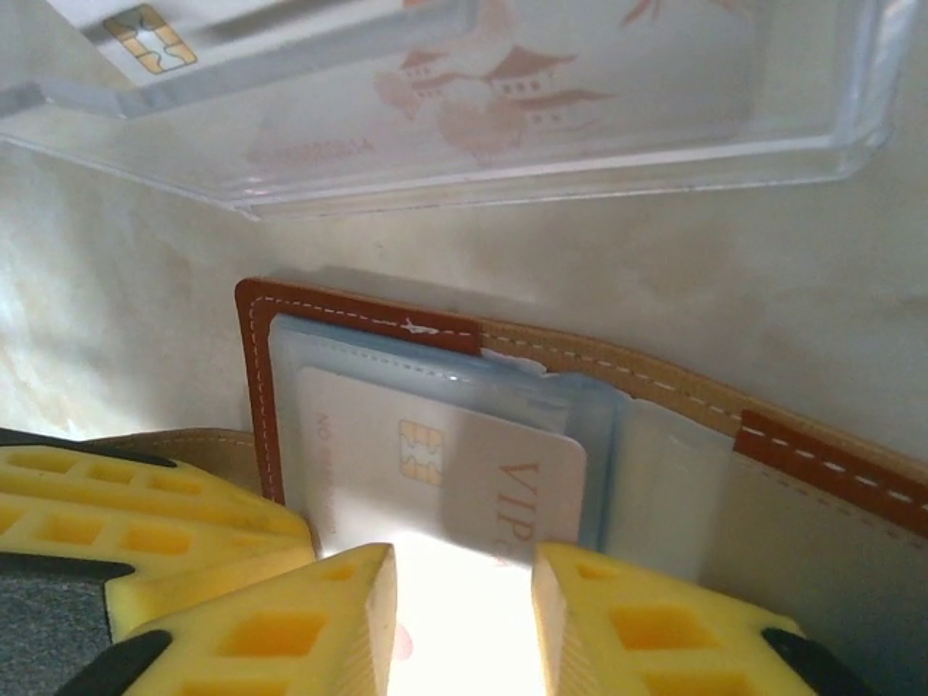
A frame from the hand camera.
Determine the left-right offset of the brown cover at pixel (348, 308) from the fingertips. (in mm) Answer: Close to 22 millimeters left.
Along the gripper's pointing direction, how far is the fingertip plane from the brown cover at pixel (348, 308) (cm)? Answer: Close to 3.1 centimeters.
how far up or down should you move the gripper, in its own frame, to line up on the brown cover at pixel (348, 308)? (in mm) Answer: The gripper should go 34 millimeters up.
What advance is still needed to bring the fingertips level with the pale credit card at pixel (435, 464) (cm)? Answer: 1.1 centimeters or so.
